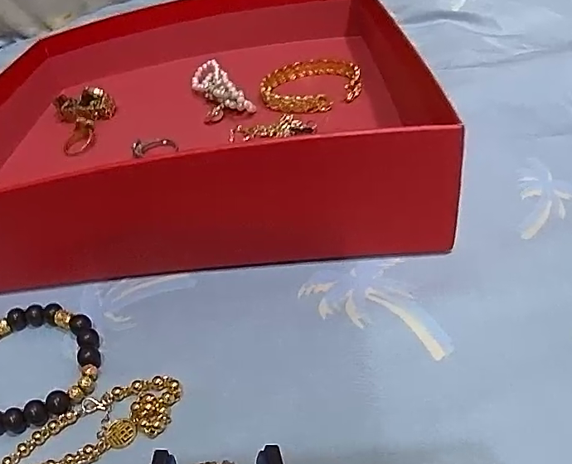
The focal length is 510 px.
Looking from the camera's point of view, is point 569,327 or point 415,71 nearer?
point 569,327

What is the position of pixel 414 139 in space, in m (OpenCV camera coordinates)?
(0.038, -0.028, 0.148)

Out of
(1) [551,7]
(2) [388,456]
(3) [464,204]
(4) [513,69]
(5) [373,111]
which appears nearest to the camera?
(2) [388,456]

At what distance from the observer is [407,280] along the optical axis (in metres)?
0.169

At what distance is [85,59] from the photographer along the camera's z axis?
1.188ft

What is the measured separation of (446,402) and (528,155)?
0.141 meters

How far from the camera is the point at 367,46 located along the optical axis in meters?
0.338

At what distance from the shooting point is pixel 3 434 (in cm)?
13.8

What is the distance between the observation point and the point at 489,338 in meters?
0.147

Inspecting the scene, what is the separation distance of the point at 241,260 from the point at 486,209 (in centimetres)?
9.8

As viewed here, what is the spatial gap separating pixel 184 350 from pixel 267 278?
0.039m

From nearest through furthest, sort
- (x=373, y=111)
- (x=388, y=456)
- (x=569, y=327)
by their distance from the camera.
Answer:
(x=388, y=456) < (x=569, y=327) < (x=373, y=111)

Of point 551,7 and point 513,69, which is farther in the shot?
point 551,7

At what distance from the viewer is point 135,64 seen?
0.367m

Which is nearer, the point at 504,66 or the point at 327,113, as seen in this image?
the point at 327,113

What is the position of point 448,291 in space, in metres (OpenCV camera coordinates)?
(0.054, 0.018, 0.163)

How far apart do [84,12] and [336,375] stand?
552mm

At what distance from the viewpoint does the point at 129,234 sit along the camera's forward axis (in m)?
0.171

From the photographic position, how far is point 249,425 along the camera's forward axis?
133mm

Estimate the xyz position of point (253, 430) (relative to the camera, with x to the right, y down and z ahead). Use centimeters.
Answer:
(-0.8, 5.4, 13.2)

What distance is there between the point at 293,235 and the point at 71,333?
0.280 ft

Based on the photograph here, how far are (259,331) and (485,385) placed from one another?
0.071m

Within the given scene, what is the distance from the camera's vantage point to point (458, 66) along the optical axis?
0.298 meters
